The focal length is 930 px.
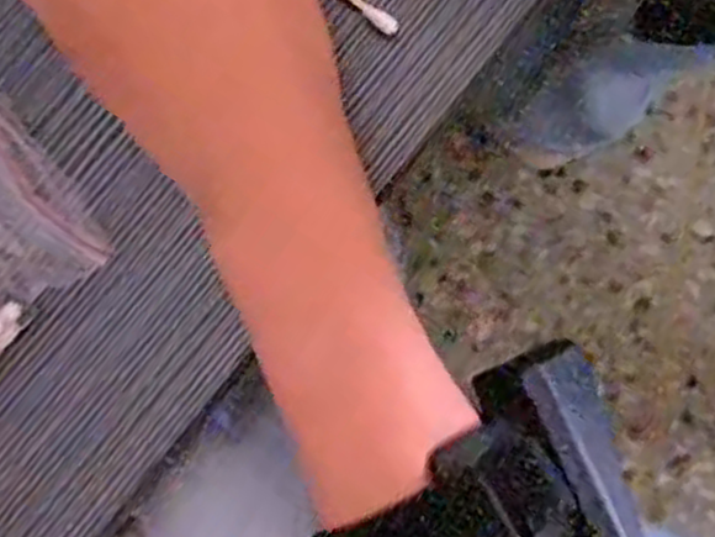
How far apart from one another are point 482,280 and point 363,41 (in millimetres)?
498

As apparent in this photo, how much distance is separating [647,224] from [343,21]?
544 millimetres

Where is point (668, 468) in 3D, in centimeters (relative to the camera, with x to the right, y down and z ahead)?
(24.8, 15.6, 76.0)

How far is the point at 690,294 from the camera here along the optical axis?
0.770 metres

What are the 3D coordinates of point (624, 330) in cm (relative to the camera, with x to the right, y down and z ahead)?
(21.8, 4.8, 76.5)

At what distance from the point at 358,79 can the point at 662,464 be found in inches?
22.41

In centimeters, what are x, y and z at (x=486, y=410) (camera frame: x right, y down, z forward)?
(3.7, 3.9, 26.9)

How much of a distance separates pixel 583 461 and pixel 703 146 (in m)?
0.556

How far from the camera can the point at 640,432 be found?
76.1 cm

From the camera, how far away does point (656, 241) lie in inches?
30.41

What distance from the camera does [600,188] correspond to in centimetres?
77.0

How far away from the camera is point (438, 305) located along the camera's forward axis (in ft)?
2.549

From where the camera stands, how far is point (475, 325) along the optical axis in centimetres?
77.4

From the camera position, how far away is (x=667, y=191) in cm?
77.3

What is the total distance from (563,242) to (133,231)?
0.541 m

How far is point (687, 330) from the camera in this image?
0.765 metres

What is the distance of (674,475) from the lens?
29.92 inches
